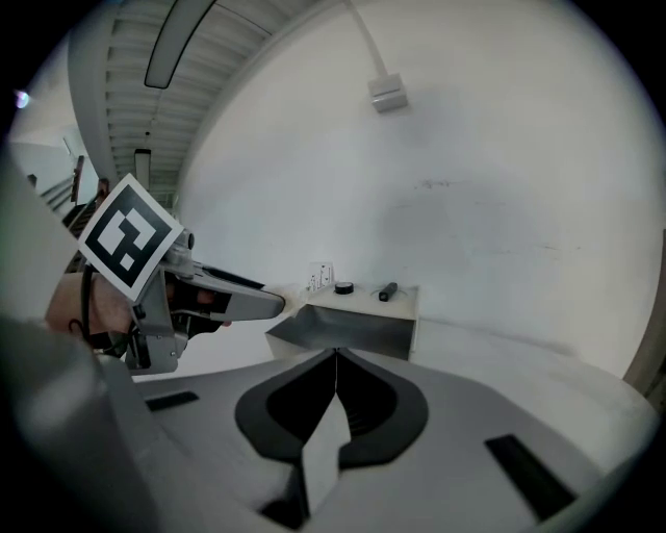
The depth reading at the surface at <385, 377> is 6.5cm.
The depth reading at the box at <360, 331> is 30.3cm.
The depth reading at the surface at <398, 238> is 35.2cm.
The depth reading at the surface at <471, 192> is 24.6cm.
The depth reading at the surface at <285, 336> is 29.4cm.
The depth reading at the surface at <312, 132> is 40.7cm.
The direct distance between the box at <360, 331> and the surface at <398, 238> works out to 22.6cm.
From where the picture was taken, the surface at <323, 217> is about 45.1cm away.
